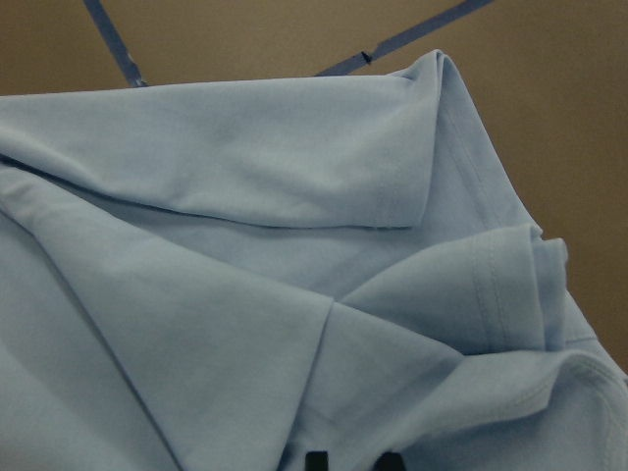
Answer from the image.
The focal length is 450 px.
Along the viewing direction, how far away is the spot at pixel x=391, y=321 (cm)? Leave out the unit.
18.5
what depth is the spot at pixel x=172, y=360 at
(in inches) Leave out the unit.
7.2
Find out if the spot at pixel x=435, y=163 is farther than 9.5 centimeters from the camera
Yes
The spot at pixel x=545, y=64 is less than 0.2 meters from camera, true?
No
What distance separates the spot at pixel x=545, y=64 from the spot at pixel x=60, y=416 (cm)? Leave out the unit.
30.0
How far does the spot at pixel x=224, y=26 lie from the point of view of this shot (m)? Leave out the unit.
0.294
